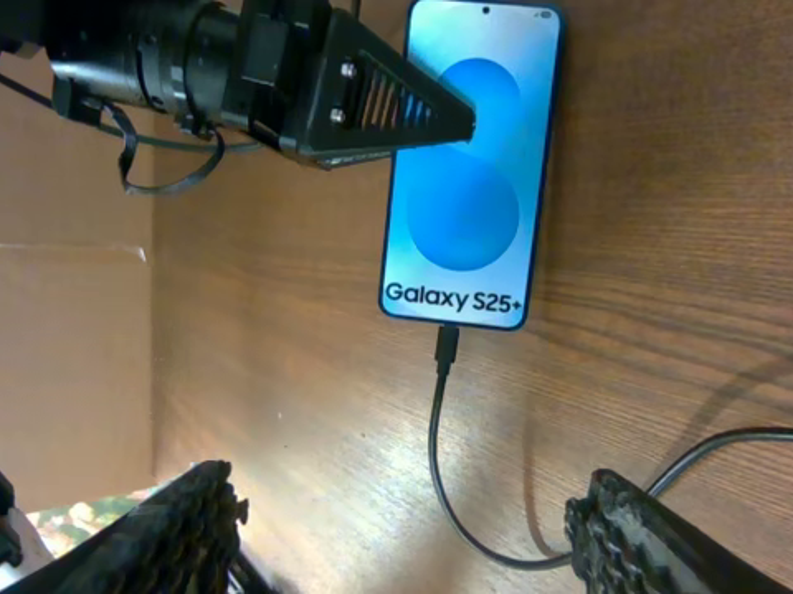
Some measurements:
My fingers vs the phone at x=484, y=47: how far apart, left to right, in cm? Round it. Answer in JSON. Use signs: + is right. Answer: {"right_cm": 3}
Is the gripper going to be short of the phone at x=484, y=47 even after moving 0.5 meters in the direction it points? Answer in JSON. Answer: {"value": false}
